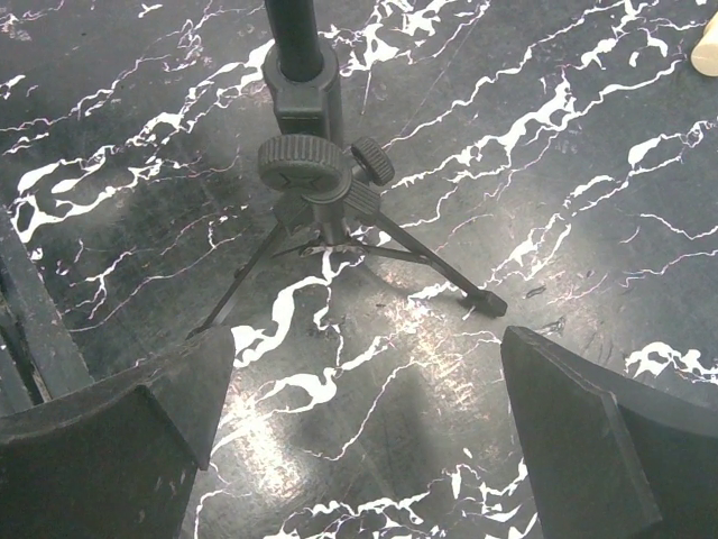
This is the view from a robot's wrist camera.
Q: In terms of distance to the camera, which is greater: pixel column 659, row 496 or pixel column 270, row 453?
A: pixel column 270, row 453
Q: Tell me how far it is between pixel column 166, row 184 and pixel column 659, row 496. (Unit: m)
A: approx. 0.282 metres
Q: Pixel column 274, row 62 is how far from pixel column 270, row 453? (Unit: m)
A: approx. 0.198 metres
